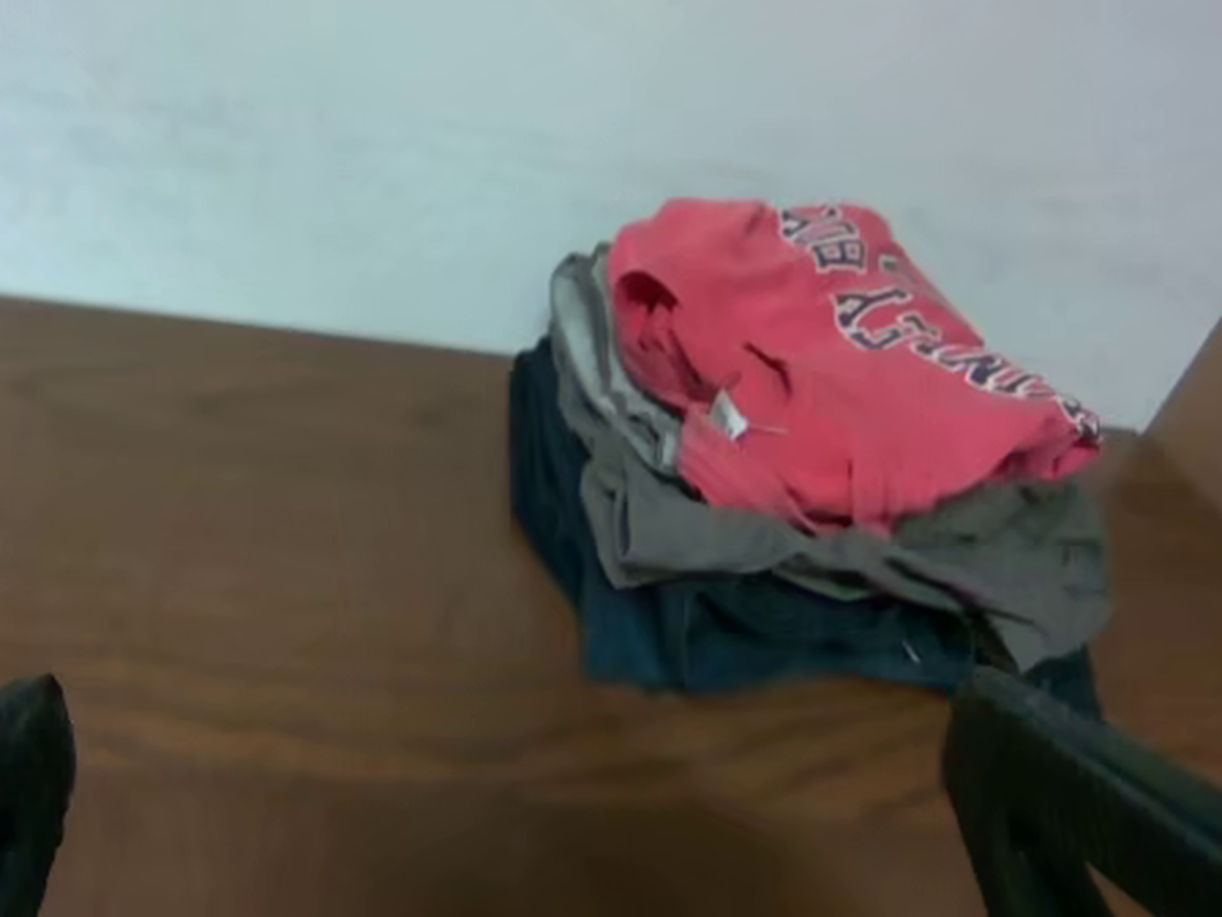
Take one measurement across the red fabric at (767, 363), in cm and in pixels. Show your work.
Actual size ≈ 18.4 cm
Opposite edges: (622, 358), (1025, 372)
Apparent size = √((1025 − 622)² + (372 − 358)²) = 403 px
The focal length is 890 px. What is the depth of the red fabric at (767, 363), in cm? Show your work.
Distance from the camera = focal length × actual size ÷ apparent size = 890 × 18.4 ÷ 403 = 40.6 cm
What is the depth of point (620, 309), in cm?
45.1
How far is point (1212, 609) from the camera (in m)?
0.51
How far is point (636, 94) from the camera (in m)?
0.54
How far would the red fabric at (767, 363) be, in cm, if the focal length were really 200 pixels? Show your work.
Distance from the camera = focal length × actual size ÷ apparent size = 200 × 18.4 ÷ 403 = 9.1 cm
